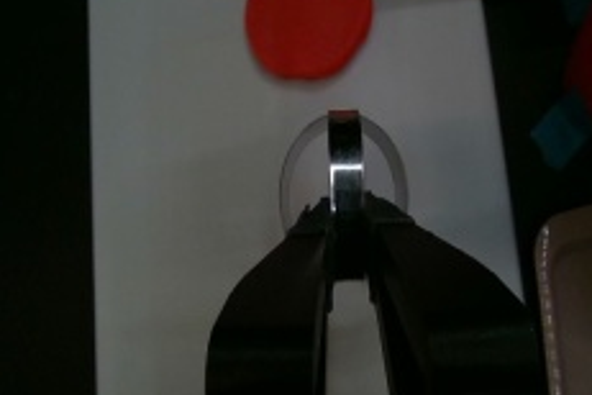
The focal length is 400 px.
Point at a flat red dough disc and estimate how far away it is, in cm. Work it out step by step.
Pixel: (311, 6)
Endpoints: (247, 6), (372, 6)
Size in pixels = 372 - 247 = 125 px
True size: about 8.0 cm
Depth = focal length * true size / size in pixels = 400 * 8.0 / 125 = 25.6 cm
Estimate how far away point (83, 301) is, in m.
0.261
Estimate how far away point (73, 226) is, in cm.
26.8
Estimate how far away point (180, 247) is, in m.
0.256
